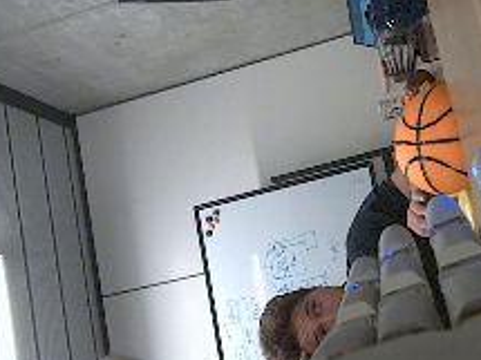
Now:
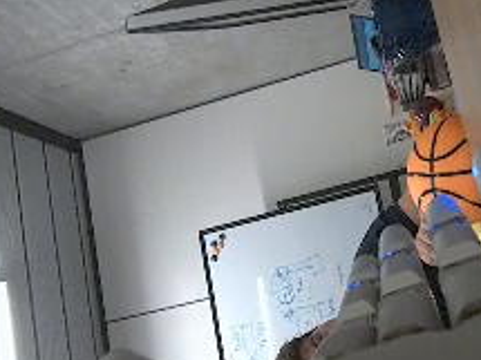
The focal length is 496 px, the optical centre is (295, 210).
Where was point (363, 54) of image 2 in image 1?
[358, 30]
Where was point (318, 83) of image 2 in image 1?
[313, 59]
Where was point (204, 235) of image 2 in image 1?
[199, 211]
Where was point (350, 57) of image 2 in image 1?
[345, 32]
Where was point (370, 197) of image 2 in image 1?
[364, 173]
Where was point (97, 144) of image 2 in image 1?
[91, 119]
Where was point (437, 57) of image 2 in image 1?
[427, 27]
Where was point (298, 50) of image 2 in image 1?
[293, 24]
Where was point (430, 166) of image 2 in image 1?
[416, 134]
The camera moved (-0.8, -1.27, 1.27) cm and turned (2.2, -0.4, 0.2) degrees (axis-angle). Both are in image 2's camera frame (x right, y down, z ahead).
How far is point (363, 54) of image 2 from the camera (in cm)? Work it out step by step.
In image 1: (358, 30)
Lens distortion: small, but non-square pixels can throw off triangulation
Estimated depth ≈ 180.8 cm
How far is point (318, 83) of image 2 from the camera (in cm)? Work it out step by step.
In image 1: (313, 59)
Lens distortion: small, but non-square pixels can throw off triangulation
Estimated depth ≈ 237.7 cm
